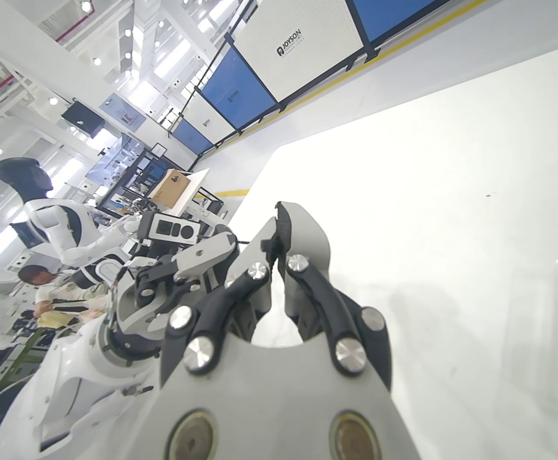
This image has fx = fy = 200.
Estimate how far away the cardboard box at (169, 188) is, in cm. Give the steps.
Physical size ≈ 32.1 cm
Edge pixels: (157, 205), (181, 173)
Apparent size = √((181 - 157)² + (205 - 173)²) = 40 px
Depth = focal length × physical size / apparent size = 200 × 32.1 / 40 = 160.5 cm
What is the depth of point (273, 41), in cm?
225.5
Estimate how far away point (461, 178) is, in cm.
24.2
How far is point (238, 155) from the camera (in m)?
3.372
